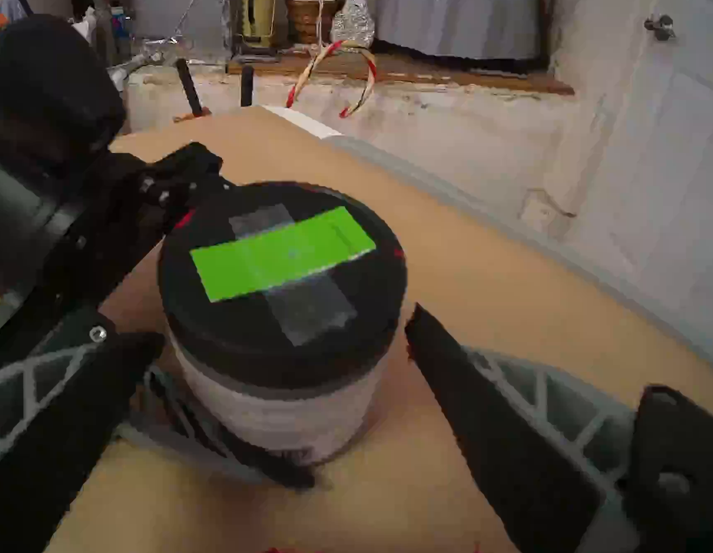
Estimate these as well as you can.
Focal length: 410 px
From where this photo was taken, how far away is the green strip at (x=282, y=255) in centimetres? No need to be exact. approximately 12 centimetres
From this vantage point, how far off is pixel (x=601, y=211) in centimetres? No need to be exact. approximately 127 centimetres
Assess if pixel (x=317, y=263) is at a larger distance from the camera than pixel (x=482, y=146). True or false? false
Compare the depth of pixel (x=328, y=407) and pixel (x=261, y=50). Which is farther? pixel (x=261, y=50)
I want to know how far pixel (x=618, y=242) is from the camera. (in centimetres) No need to be exact. approximately 120 centimetres
Tell me how far into the scene pixel (x=350, y=81) sits, measured from the camera. (in centimetres) No need to be exact. approximately 113 centimetres
